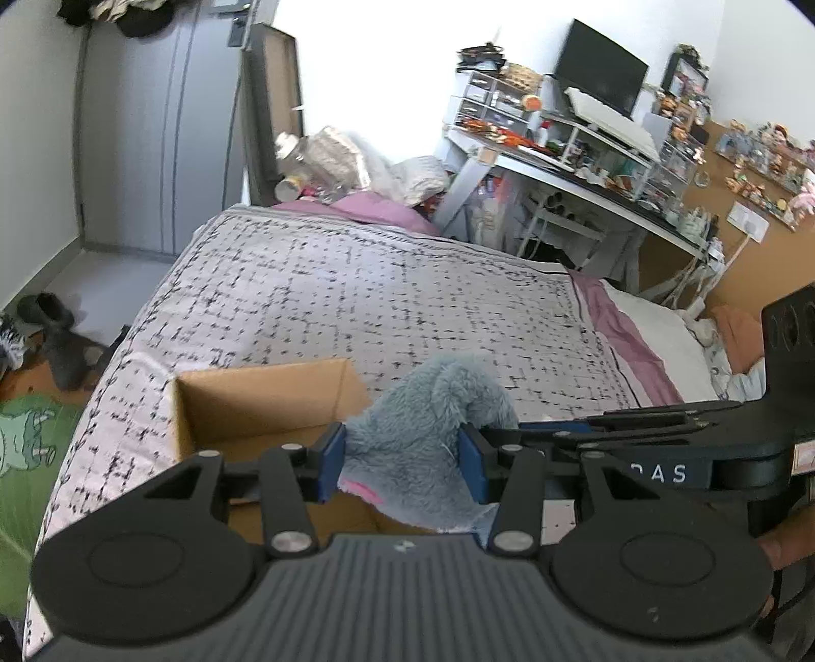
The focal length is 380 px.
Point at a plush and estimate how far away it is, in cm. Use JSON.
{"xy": [400, 444], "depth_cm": 14.2}
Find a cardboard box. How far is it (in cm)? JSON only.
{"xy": [239, 412], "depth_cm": 30.7}
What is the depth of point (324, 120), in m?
1.050
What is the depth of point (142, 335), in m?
0.380
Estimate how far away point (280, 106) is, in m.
0.863
